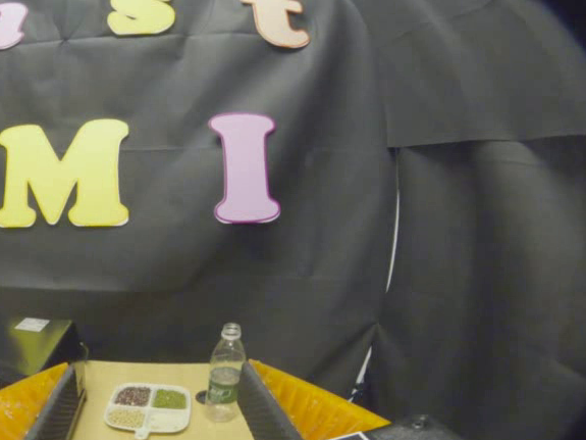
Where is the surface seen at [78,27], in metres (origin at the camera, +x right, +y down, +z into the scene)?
(-0.483, -0.617, 0.595)

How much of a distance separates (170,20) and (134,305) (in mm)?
855

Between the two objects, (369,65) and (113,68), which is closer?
(113,68)

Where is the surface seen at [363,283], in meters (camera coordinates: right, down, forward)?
(0.210, 0.190, 0.902)

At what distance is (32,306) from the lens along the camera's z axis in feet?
1.880

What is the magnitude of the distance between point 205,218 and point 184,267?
0.138 metres

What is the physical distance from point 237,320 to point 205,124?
548 millimetres

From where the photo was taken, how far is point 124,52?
65.0cm

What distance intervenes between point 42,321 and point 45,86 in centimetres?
64.8

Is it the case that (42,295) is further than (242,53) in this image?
No

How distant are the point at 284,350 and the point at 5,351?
0.693m

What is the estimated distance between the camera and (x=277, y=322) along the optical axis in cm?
81.9

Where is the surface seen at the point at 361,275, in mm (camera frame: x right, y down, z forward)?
(200, 164, 896)

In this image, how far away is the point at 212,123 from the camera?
28.73 inches

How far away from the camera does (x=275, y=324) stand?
2.684 feet

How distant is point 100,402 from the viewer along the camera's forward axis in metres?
0.450

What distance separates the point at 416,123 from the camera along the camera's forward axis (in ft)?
2.589

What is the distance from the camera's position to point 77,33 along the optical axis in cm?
59.7

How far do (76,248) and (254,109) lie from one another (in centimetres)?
57.6

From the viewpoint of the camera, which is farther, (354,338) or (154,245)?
(354,338)

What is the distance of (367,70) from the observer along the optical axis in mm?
886
